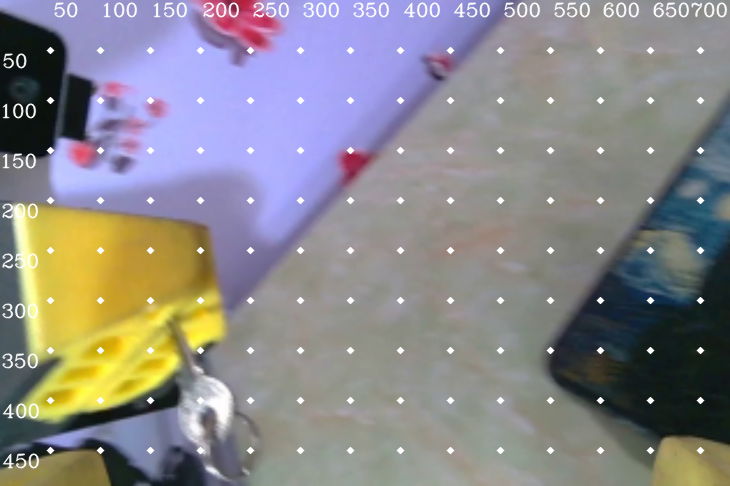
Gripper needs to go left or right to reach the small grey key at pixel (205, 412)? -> Left
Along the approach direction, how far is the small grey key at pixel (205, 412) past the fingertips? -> 0.024 metres
